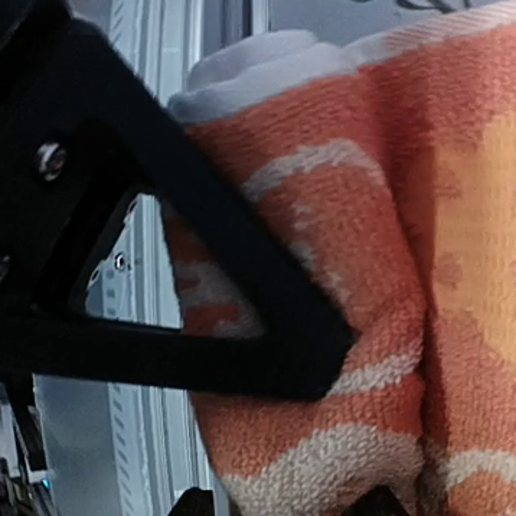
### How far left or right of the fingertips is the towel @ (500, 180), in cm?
right by 4

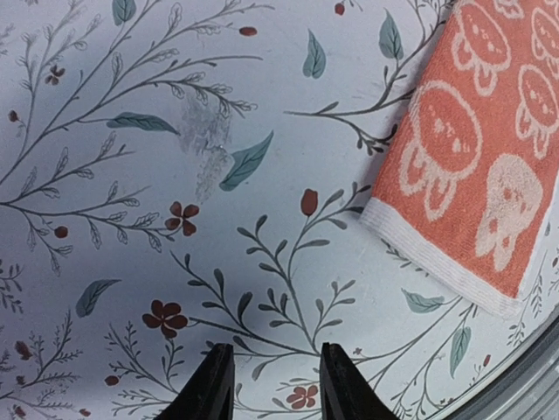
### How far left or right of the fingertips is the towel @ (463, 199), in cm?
right by 9

